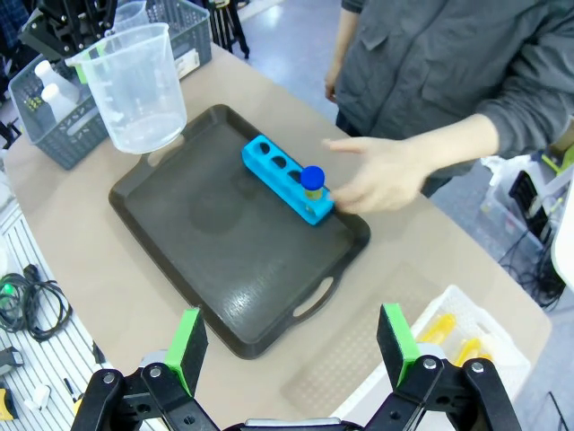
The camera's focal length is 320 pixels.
need distance point <46, 113> to point <82, 214>
(Unit: centimeters) Leave out the unit. Answer: 34.9
Need to know the nearer one: point <540, 111> or point <417, 21>. Answer: point <540, 111>
Please report the distance between the lens and point <104, 140>. (Unit: centimeters) Leave out the unit. Answer: 60.5
